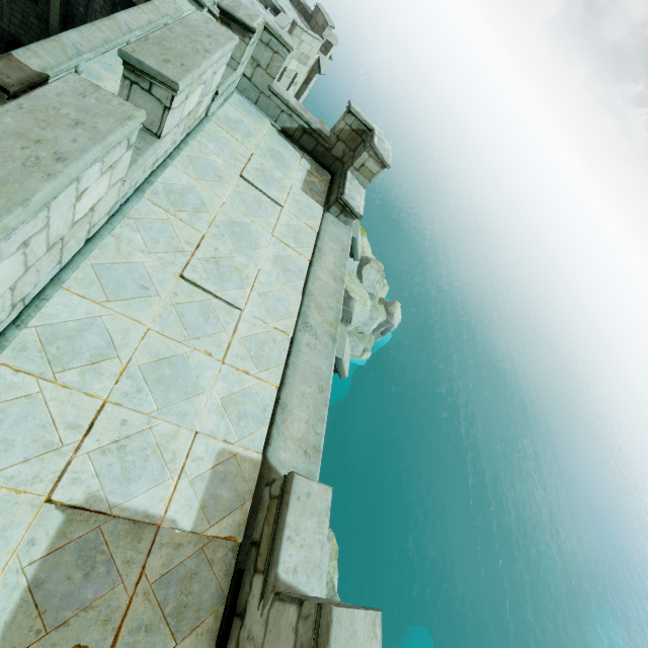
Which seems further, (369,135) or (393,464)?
(393,464)

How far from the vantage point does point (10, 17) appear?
15812mm

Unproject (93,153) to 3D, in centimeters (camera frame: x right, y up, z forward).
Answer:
(-183, 136, 258)

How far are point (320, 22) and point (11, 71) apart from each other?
25290 mm

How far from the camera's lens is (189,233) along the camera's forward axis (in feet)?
14.9

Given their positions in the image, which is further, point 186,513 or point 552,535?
point 552,535

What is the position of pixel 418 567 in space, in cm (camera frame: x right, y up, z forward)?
(1362, -3504, 4662)

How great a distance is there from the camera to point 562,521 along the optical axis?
6831cm

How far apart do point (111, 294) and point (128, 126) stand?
66.0 inches

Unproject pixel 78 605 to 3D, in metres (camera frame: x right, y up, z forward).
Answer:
(-1.86, -2.14, 2.46)

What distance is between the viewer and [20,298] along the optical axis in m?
2.78

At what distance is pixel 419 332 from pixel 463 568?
36.6 metres

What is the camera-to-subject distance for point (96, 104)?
284 centimetres

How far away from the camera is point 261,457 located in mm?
3799

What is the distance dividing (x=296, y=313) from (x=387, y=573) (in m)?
54.8

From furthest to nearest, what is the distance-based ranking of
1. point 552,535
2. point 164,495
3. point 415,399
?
point 552,535, point 415,399, point 164,495

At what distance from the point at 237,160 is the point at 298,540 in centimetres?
592

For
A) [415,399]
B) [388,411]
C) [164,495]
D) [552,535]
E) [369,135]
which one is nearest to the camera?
[164,495]

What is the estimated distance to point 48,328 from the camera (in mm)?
3049

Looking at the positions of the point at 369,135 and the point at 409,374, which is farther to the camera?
the point at 409,374

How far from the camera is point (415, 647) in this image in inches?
1190

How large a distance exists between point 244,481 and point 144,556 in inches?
41.6

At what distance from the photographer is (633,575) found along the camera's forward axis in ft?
253
